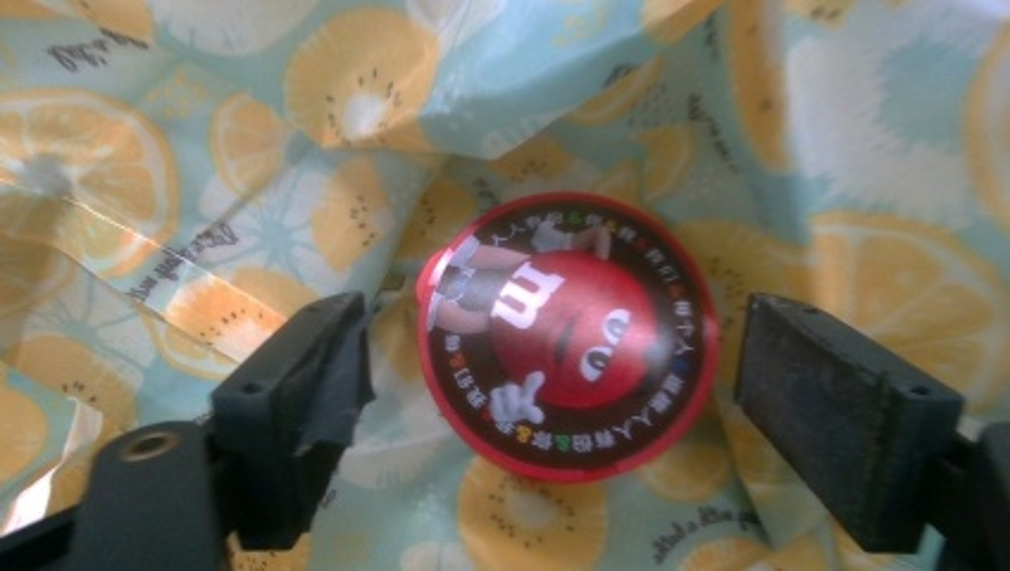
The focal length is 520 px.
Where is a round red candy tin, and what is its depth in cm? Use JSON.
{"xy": [565, 322], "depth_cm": 11.4}
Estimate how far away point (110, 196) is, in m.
0.132
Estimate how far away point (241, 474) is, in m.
0.067
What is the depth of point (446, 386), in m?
0.112
